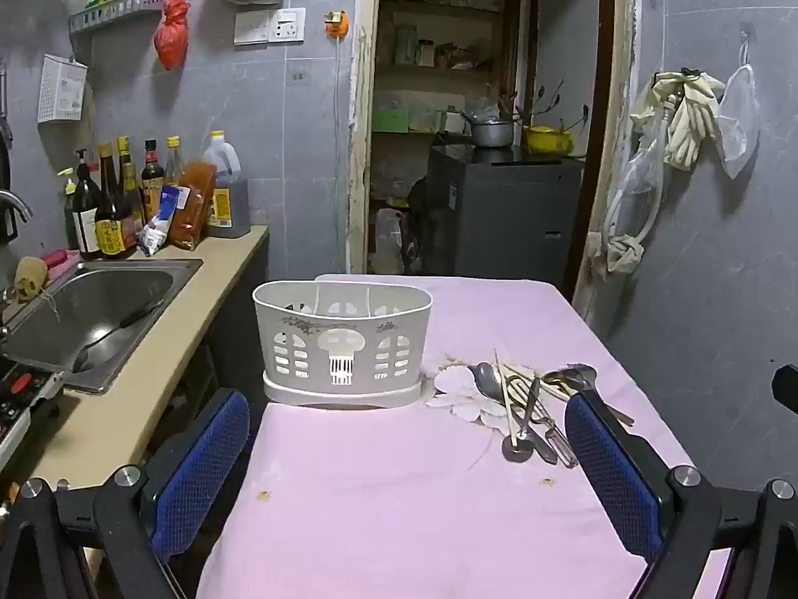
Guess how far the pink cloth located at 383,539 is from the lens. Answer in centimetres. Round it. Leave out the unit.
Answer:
28
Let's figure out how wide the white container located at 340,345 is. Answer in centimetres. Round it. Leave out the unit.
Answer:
17
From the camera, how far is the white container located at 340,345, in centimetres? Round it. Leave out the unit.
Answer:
39
